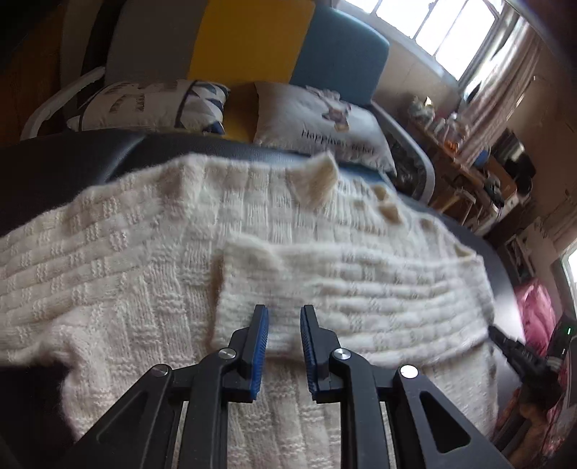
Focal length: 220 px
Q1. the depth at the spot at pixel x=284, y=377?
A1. 11.5 cm

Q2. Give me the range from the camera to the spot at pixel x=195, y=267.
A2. 13.3 cm

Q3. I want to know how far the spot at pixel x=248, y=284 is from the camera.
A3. 13.6 cm

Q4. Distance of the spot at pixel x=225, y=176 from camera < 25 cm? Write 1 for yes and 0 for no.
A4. 1

